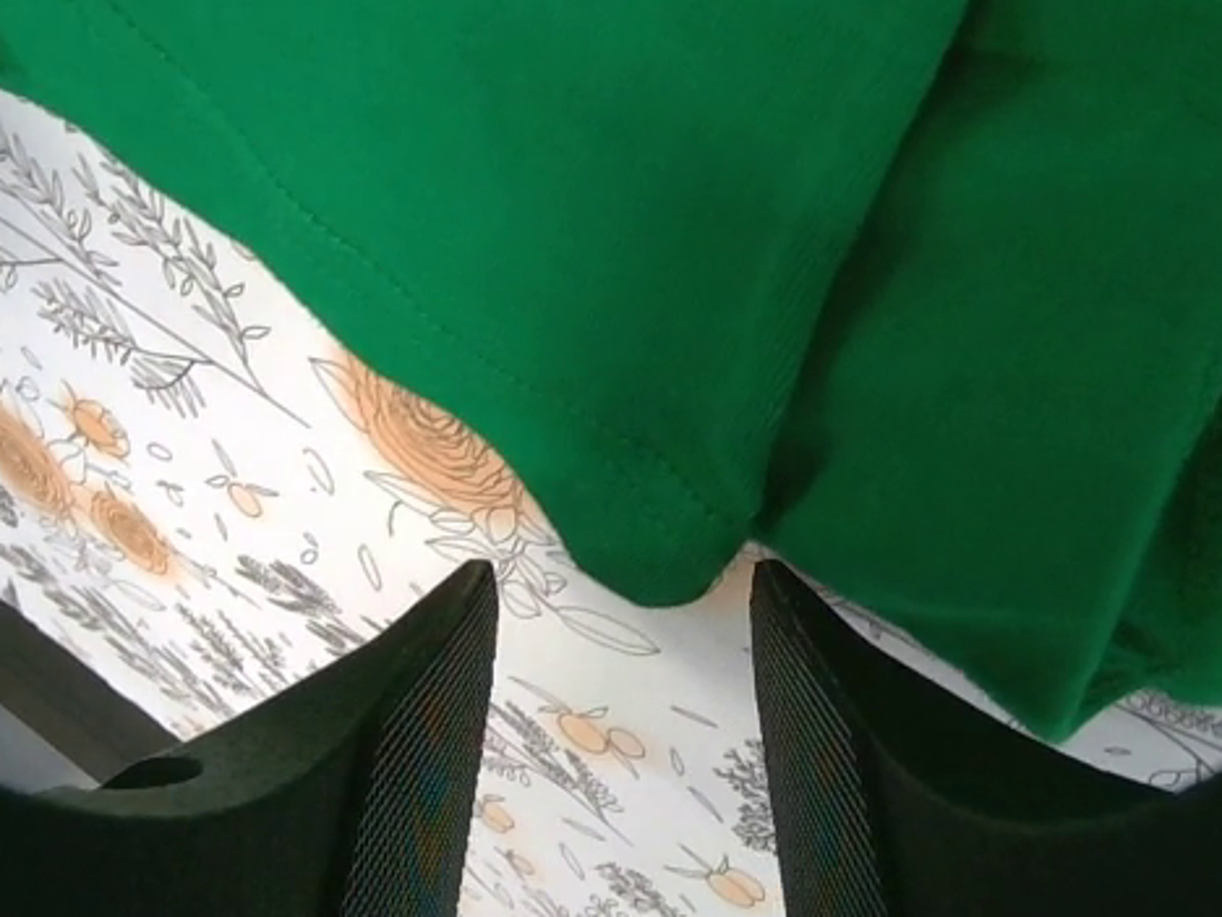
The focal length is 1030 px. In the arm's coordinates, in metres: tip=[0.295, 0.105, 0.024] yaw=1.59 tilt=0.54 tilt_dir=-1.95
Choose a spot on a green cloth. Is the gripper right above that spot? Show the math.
Green cloth: pixel (938, 205)
Going straight down, the gripper lands at: (666, 523)
Offset right in the picture ~ 0.035 m
Offset up in the picture ~ 0.067 m
Picture right, in the arm's axes = (cos(yaw), sin(yaw)) = (cos(1.59), sin(1.59)) = (-0.019, 1.000)
Picture up, in the arm's axes = (-sin(yaw), cos(yaw)) = (-1.000, -0.019)
Move = offset right * picture right + offset up * picture up = 0.035 * (-0.019, 1.000) + 0.067 * (-1.000, -0.019) = (-0.068, 0.034) m
Target = tip + move = (0.295, 0.105) + (-0.068, 0.034) = (0.227, 0.139) m
Length of the move = sqrt((-0.068)**2 + 0.034**2) = 0.076 m
Lined up (within 0.02 m)? 0.076 >= 0.02, so no
